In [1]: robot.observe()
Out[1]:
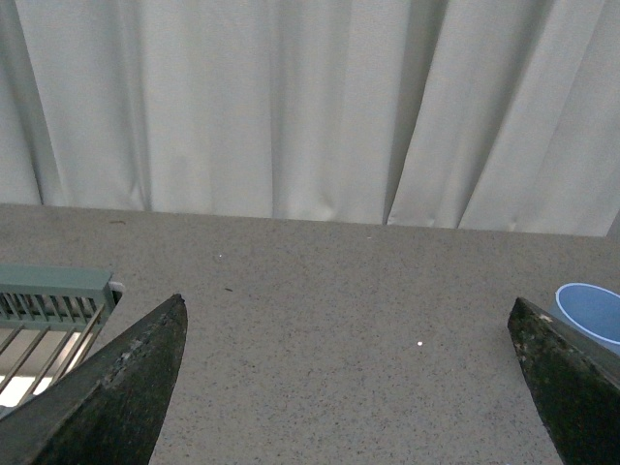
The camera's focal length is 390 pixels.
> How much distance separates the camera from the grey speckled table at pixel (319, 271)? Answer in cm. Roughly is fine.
56 cm
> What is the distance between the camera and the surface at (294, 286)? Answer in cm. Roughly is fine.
53 cm
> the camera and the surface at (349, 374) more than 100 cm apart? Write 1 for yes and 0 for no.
0
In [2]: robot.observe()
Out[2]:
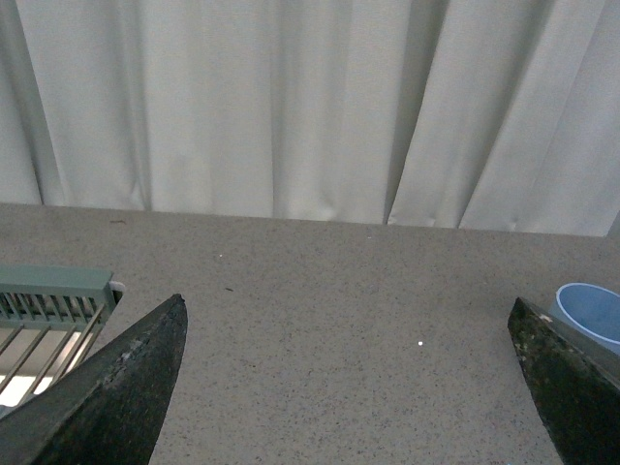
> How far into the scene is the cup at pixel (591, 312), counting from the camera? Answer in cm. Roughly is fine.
39 cm
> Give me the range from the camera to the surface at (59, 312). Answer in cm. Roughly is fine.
50 cm
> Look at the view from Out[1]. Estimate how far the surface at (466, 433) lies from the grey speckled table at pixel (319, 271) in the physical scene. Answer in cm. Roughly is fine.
27 cm
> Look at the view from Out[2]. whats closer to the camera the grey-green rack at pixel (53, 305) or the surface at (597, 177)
The grey-green rack at pixel (53, 305)
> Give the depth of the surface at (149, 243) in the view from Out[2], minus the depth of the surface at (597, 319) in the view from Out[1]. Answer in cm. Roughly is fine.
20 cm
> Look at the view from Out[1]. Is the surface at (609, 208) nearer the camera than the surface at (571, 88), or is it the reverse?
The surface at (571, 88)
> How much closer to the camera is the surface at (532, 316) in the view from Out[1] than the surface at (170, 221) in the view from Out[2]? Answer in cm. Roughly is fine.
56 cm
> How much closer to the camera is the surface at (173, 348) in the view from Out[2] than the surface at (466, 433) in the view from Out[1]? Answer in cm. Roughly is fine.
27 cm
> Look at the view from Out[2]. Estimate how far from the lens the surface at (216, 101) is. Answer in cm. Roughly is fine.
57 cm
